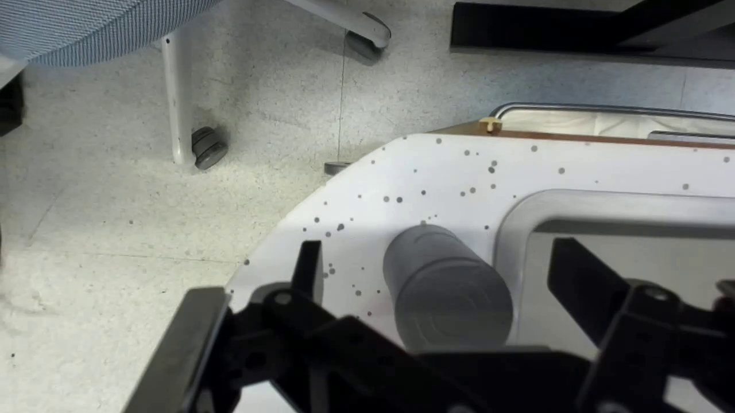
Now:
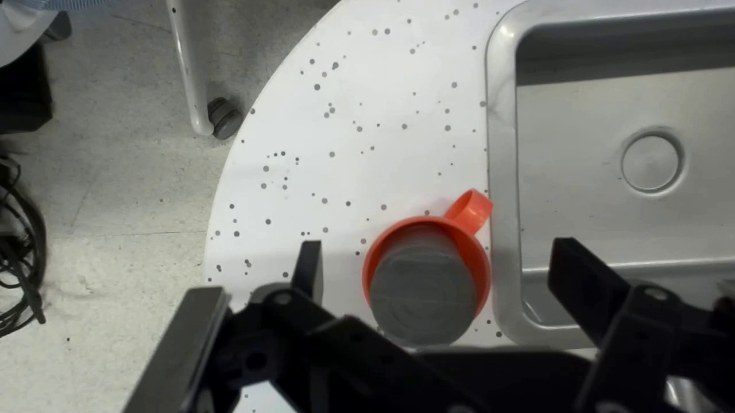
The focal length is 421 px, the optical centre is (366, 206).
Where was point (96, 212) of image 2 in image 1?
[59, 226]
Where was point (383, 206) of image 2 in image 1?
hidden
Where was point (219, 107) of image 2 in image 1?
[204, 138]
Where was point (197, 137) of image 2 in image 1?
[177, 164]
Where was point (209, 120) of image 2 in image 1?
[192, 150]
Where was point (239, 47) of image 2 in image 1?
[232, 77]
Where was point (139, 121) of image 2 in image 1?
[117, 138]
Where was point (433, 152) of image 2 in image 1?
hidden
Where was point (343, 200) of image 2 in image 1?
hidden
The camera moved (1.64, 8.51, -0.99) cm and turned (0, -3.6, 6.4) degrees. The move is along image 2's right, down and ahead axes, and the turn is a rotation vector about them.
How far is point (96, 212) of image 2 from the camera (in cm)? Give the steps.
In image 1: (59, 226)
Lens distortion: small
Corrected for the turn = (59, 226) rotated by (0, 3.6, -6.4) degrees = (102, 256)
Parallax in y = 256 − 212 = 44 px
Pixels from centre = 256 − 206 = 50 px
Depth = (focal length × move down − pixels from centre × move ahead) ÷ parallax = (421 × 8.51 − 50 × (-0.99)) ÷ 44 = (3582.71 − (-49.5)) ÷ 44 = 3632.21 ÷ 44 = 82.6 cm
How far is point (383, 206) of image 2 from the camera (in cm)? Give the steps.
In image 1: hidden, so can't triangulate
Depth by eye ≈ 22.7 cm
